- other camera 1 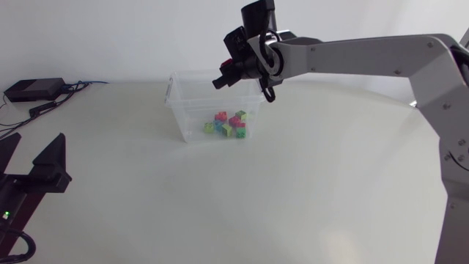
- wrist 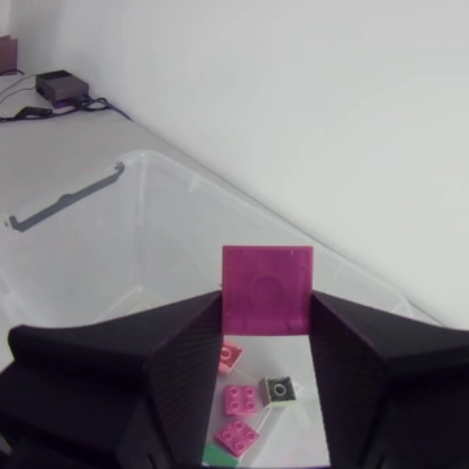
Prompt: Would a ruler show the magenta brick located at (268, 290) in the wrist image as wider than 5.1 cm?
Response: No

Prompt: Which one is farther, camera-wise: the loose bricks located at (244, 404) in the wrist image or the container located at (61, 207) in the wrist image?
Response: The loose bricks

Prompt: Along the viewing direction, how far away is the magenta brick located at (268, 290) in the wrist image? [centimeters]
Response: Approx. 9.9 cm

